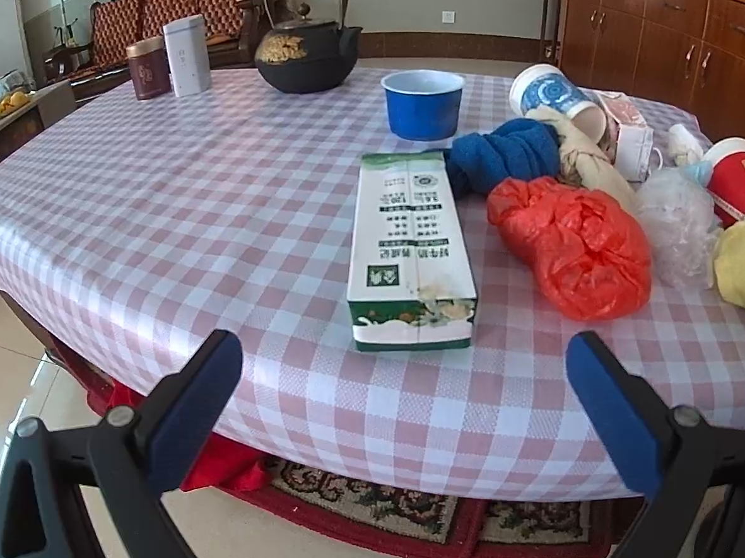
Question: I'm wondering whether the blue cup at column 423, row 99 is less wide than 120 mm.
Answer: yes

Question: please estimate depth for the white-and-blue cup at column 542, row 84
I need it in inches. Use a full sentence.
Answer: The white-and-blue cup at column 542, row 84 is at a depth of 13 in.

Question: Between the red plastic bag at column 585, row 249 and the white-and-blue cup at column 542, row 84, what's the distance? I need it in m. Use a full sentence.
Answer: The real-world distance between the red plastic bag at column 585, row 249 and the white-and-blue cup at column 542, row 84 is approximately 0.23 m.

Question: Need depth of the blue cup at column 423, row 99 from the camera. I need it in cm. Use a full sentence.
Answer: Relative to the camera, the blue cup at column 423, row 99 sits at a depth of 33 cm.

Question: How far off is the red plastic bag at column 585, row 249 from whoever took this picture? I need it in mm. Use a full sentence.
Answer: The range from the camera to the red plastic bag at column 585, row 249 is 172 mm.

